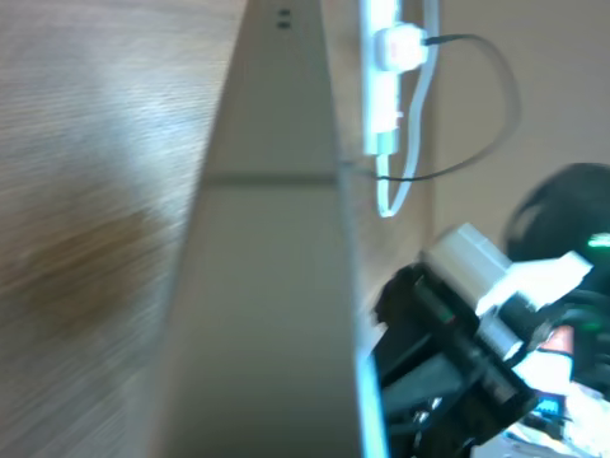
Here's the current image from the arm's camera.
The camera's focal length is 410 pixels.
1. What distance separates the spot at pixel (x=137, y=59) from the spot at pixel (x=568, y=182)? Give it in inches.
9.5 inches.
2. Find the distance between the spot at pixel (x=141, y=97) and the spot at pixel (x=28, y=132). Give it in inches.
2.5 inches.
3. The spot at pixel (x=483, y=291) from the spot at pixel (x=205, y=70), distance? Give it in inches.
7.9 inches.
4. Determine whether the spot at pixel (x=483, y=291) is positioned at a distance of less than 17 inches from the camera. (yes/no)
Yes.
